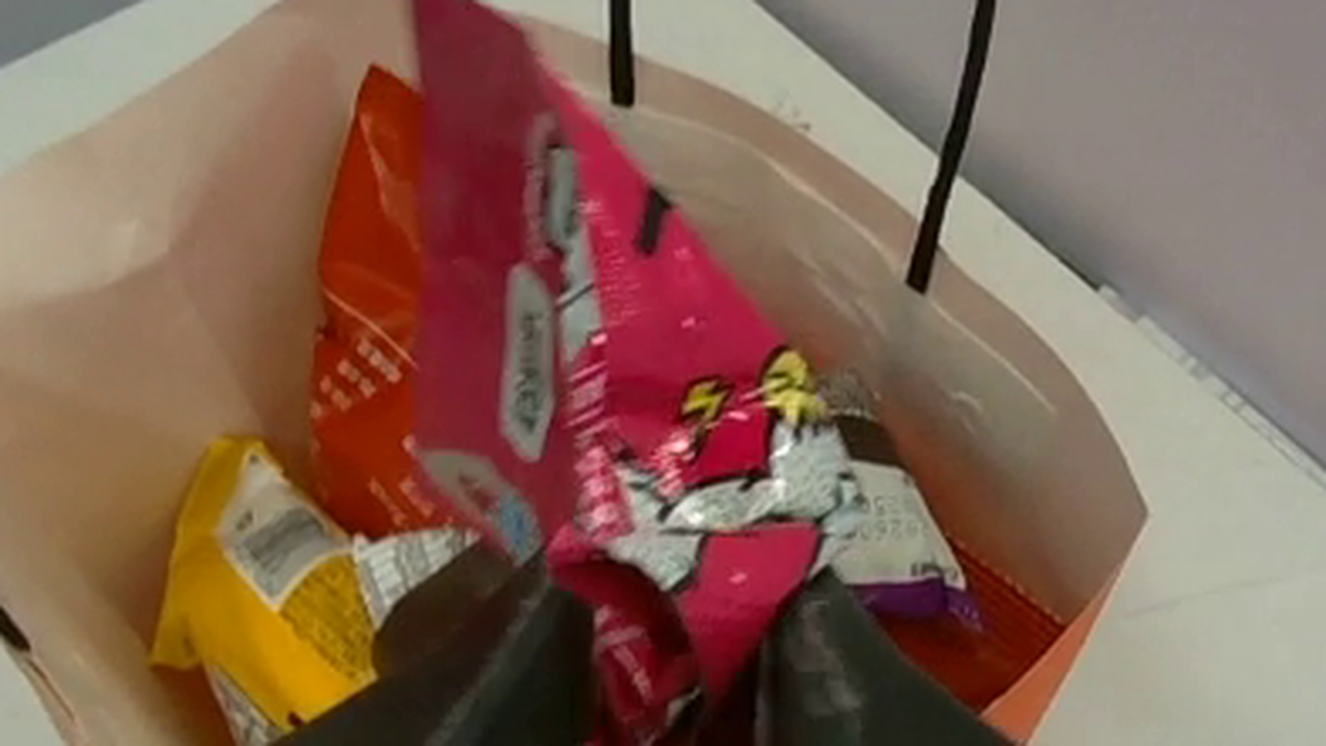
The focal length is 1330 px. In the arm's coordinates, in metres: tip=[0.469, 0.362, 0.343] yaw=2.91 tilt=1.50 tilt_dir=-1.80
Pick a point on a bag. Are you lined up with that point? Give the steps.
Bag: pixel (109, 315)
Where the gripper would land, going straight down: (680, 568)
Error right in the picture ≈ -0.124 m
Error up in the picture ≈ 0.100 m
Picture right, in the arm's axes = (cos(yaw), sin(yaw)) = (cos(2.91), sin(2.91)) = (-0.973, 0.230)
Picture up, in the arm's axes = (-sin(yaw), cos(yaw)) = (-0.230, -0.973)
Move = error right × picture right + error up × picture up = -0.124 × (-0.973, 0.230) + 0.100 × (-0.230, -0.973) = (0.098, -0.126) m
New position = tip + move = (0.469, 0.362) + (0.098, -0.126) = (0.567, 0.236) m
Distance to move = √(0.098² + (-0.126)²) = 0.160 m
Lined up (within 0.02 m)? 0.160 ≥ 0.02, so no
